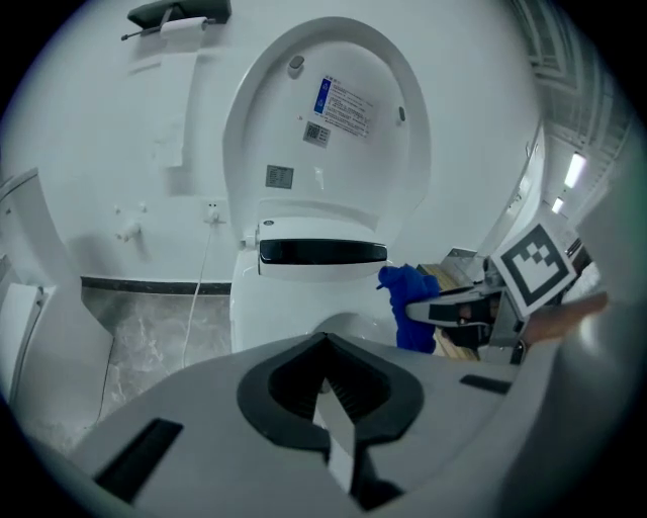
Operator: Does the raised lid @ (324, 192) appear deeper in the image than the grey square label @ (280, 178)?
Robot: yes
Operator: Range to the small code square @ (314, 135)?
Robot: 24.3 cm
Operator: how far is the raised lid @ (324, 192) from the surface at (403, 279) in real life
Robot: 22.8 cm
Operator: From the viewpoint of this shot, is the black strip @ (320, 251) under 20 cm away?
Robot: no
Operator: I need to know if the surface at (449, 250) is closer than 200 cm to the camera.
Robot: yes
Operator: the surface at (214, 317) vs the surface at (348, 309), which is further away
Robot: the surface at (214, 317)
